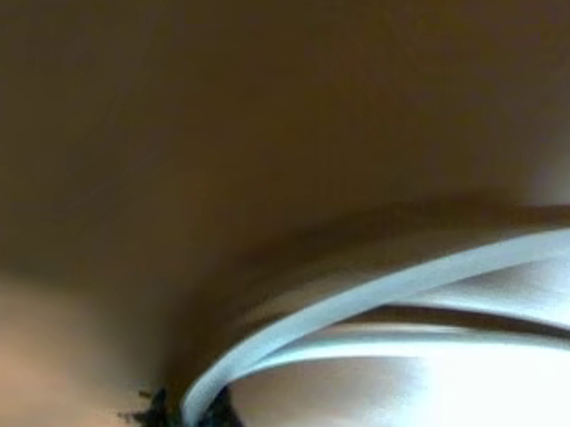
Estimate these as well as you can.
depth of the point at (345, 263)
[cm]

around 7.9 cm

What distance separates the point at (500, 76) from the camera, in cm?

around 6.8 cm

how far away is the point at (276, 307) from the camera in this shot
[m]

around 0.084 m

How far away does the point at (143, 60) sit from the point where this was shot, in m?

around 0.068 m

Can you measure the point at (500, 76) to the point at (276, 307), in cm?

around 3.9 cm

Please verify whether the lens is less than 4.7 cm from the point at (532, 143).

no

